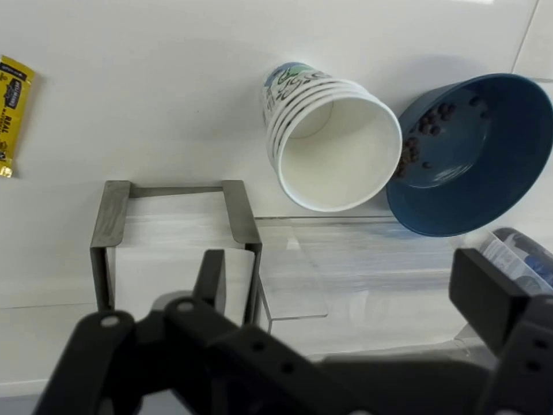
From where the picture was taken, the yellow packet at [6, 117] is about 0.35 metres away.
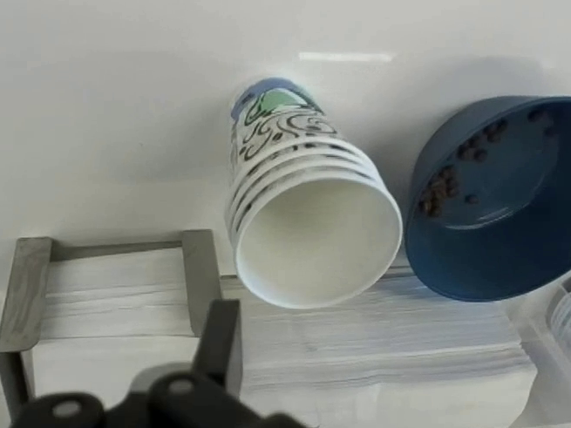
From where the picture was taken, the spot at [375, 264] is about 0.36 metres away.
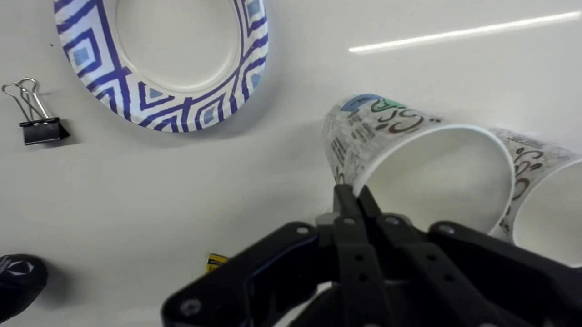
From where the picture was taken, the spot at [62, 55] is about 0.28 metres away.
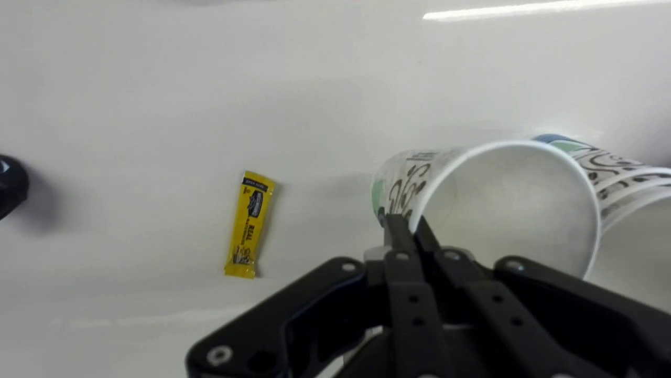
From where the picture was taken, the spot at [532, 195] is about 0.19 metres away.
